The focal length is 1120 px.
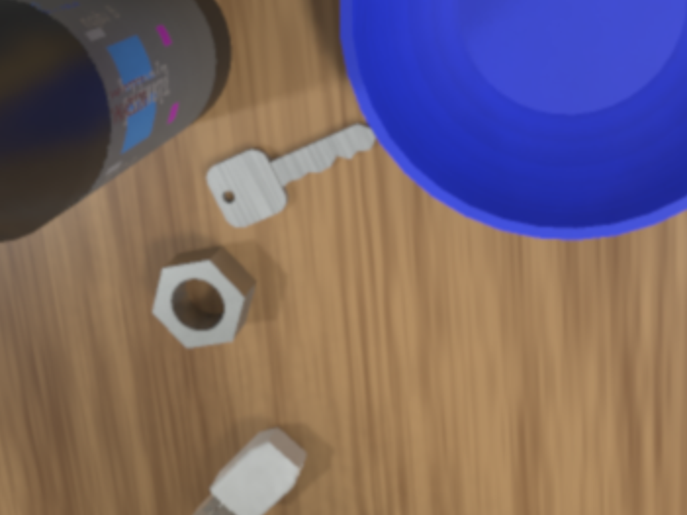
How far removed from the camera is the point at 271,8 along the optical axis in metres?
0.308

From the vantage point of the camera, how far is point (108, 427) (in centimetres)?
36.6

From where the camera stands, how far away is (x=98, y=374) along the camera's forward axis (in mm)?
360

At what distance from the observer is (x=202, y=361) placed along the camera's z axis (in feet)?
1.150

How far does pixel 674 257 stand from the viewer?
12.16 inches

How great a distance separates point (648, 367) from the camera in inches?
12.64
